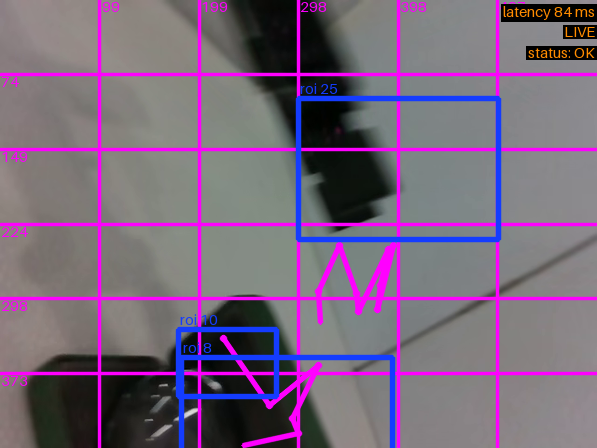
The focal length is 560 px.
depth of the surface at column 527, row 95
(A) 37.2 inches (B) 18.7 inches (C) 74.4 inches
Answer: B
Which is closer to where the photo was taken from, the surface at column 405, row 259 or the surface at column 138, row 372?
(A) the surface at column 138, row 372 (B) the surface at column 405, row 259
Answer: A
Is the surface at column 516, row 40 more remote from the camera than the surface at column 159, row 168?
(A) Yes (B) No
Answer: A
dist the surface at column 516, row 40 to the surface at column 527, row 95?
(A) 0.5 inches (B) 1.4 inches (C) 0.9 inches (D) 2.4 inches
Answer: D
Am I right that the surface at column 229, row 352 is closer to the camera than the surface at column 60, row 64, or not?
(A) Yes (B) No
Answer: A
